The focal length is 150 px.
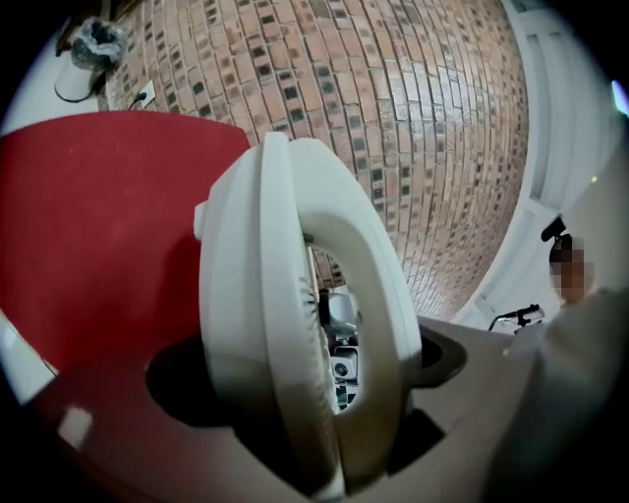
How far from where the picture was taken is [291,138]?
42.7 centimetres

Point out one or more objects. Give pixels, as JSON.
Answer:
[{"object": "telephone", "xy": [285, 323]}, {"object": "red table", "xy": [98, 226]}]
